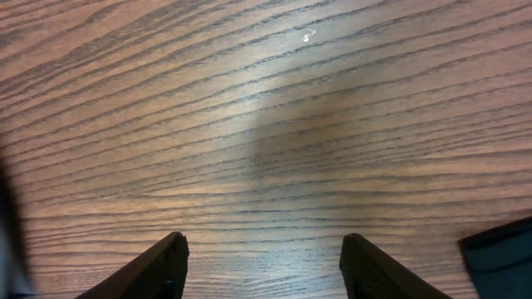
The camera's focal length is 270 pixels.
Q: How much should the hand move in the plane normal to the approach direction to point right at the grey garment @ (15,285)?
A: left by 20.3 cm, then down by 12.2 cm
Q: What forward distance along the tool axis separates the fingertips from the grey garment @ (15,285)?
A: approx. 8.0 cm
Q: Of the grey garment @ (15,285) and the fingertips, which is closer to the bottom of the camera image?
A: the grey garment @ (15,285)
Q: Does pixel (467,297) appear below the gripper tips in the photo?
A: yes
